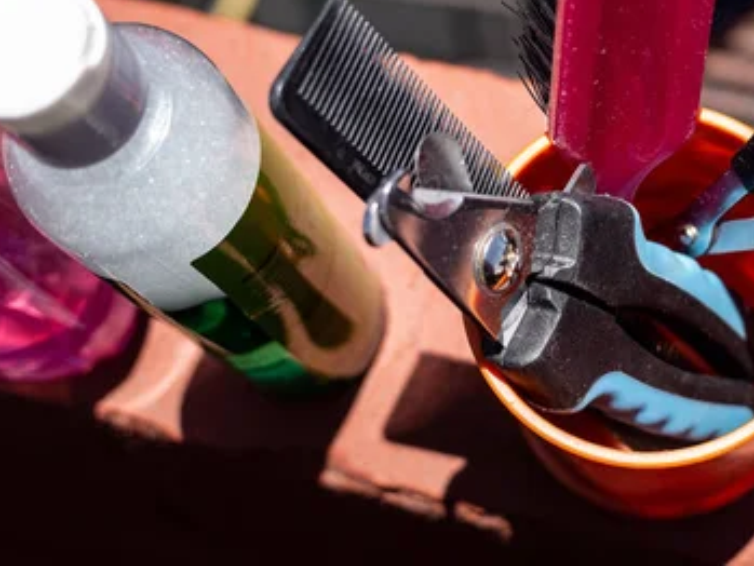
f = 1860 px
I need to know if the green bottle label near x=286, y=290 is closer than 300 mm to the camera.
no

which is nearer, pixel x=1, y=46 or pixel x=500, y=437
pixel x=1, y=46

distance camera the black comb
No need to be exact.
417 mm

I need to know: is pixel x=463, y=268 over 600 mm from the camera?
no

Quick one: depth of pixel x=441, y=217? No need to be exact.
408 mm

Give an estimate of the distance between pixel x=1, y=46 and the black comb near x=370, y=106. No need to be exact.
80 mm

